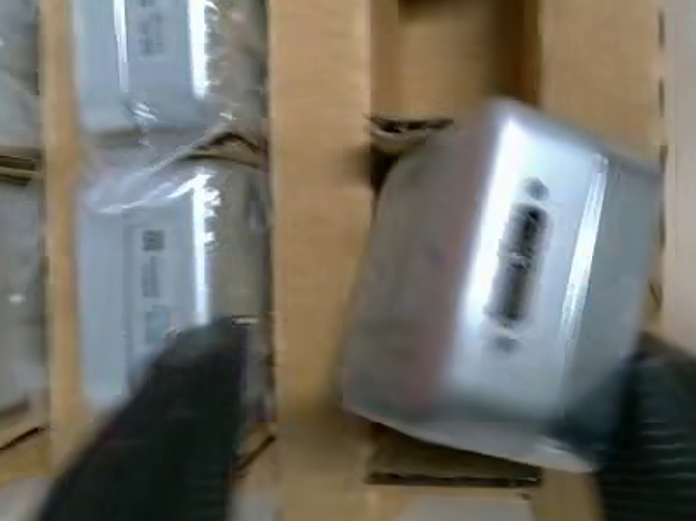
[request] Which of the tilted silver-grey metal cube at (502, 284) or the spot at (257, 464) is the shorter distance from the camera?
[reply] the tilted silver-grey metal cube at (502, 284)
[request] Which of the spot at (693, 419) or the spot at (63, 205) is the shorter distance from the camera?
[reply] the spot at (693, 419)
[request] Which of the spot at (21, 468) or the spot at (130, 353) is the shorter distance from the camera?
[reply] the spot at (130, 353)
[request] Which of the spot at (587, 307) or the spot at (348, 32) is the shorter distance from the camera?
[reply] the spot at (587, 307)
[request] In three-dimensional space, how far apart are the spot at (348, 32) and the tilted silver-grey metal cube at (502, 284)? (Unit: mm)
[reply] approx. 49 mm
